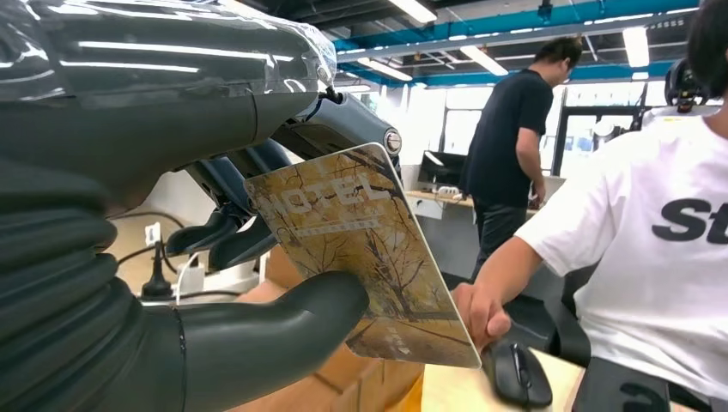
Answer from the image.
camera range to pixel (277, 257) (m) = 0.37
